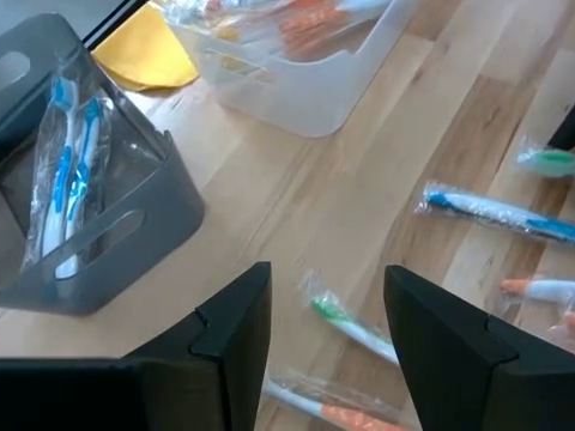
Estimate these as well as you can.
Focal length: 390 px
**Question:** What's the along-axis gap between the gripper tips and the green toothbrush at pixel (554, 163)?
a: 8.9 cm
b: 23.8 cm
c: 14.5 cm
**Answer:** c

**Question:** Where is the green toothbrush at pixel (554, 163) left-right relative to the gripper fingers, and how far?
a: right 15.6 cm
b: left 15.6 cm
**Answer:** a

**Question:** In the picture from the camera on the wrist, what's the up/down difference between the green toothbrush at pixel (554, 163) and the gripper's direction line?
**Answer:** Up 0.5 cm.

